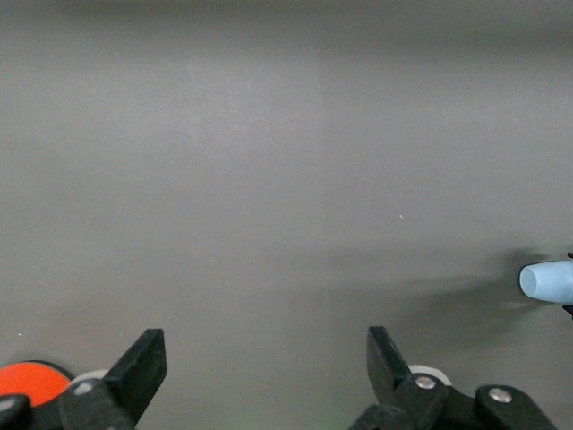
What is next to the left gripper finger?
A round orange object.
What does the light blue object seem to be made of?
It seems to be made of plastic.
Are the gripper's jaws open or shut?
The gripper's jaws are open.
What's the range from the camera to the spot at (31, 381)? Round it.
Close to 0.60 metres.
